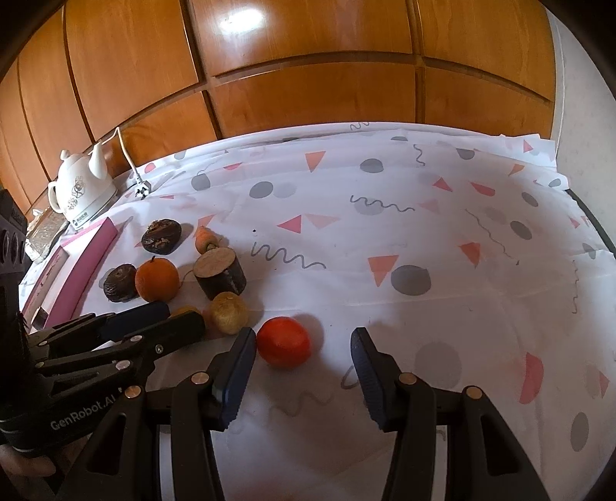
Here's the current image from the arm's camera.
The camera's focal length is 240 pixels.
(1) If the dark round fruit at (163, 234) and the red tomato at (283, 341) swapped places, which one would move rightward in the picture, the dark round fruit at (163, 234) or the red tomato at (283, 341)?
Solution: The dark round fruit.
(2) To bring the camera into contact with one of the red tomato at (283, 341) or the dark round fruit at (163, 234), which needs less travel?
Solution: The red tomato.
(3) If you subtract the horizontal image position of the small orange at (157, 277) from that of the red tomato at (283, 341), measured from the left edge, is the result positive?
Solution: Yes.
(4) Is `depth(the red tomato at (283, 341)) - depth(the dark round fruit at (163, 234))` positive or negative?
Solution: Negative.
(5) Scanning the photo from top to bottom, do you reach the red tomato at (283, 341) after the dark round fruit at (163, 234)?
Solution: Yes.
